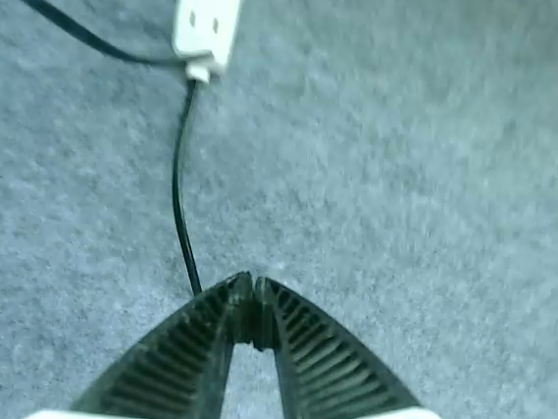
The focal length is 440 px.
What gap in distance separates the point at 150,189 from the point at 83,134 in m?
0.045

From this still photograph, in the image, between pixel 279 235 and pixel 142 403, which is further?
pixel 279 235

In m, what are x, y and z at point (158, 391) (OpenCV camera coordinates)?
(-0.023, 0.034, 0.085)

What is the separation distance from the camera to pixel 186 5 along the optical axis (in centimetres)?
22.6

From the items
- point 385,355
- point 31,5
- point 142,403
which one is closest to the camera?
point 142,403

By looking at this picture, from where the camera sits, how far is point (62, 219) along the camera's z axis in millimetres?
242

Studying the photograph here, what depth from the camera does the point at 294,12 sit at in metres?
0.254

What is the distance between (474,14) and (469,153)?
85 millimetres

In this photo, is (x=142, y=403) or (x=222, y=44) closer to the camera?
(x=142, y=403)

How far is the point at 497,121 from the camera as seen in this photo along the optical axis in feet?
0.912

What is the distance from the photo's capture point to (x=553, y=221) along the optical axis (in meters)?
0.289

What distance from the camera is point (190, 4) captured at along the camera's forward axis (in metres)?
0.226

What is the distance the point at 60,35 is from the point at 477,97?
244mm

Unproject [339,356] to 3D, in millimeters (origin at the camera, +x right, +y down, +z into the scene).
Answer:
(13, 31, 95)

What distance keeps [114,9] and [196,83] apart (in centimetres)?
5.7

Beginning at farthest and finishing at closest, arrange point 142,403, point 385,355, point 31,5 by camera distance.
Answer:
1. point 385,355
2. point 31,5
3. point 142,403

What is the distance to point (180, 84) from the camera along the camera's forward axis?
24.7 centimetres

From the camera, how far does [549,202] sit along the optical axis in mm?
288

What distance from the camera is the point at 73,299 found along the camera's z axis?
0.245 meters

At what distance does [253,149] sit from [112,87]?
83mm

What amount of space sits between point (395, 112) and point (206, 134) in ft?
0.375

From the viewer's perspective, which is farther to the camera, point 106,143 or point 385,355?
point 385,355

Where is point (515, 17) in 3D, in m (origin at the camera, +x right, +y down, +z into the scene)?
(0.148, -0.120, 0.274)
